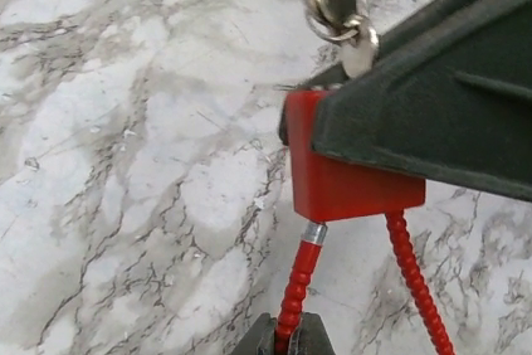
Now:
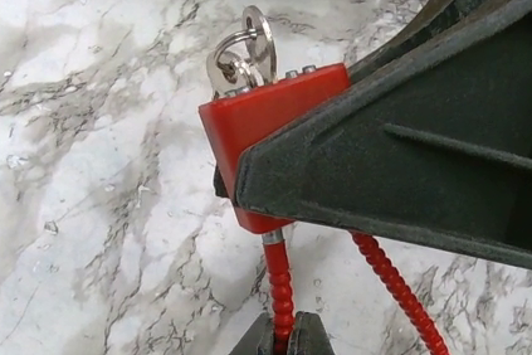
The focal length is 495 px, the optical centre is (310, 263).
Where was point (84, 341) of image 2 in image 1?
[59, 278]
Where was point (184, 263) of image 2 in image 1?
[167, 208]
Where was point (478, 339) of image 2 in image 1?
[470, 306]
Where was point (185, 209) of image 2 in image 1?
[171, 156]
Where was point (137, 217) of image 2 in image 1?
[121, 159]
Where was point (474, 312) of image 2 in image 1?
[468, 280]
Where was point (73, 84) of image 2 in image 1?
[63, 27]
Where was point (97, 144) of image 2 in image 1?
[84, 86]
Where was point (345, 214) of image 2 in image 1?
moved
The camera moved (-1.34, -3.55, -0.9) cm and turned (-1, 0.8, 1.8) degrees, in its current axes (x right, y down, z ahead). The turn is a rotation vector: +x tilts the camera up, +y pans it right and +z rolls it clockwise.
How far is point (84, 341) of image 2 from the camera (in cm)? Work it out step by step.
Match in image 1: (59, 278)
Lens distortion: small
Without the rotation = (59, 278) rotated by (1, -0.8, -1.8) degrees = (51, 277)
Parallax in y = 277 - 341 = -64 px
Pixels from centre = 277 - 263 = 14 px
Depth = (focal length · move down - pixels from centre · move ahead) / parallax = (495 · (-3.55) - 14 · (-0.9)) / (-64) = (-1757.25 - (-12.6)) / (-64) = -1744.65 / (-64) = 27.3 cm
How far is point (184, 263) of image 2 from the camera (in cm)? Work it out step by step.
Match in image 1: (167, 208)
Lens distortion: small
Without the rotation = (167, 208) rotated by (1, -0.8, -1.8) degrees = (157, 204)
Parallax in y = 204 - 263 = -59 px
Pixels from centre = 204 - 263 = -59 px
Depth = (focal length · move down - pixels from centre · move ahead) / parallax = (495 · (-3.55) - (-59) · (-0.9)) / (-59) = (-1757.25 - 53.1) / (-59) = -1810.35 / (-59) = 30.7 cm
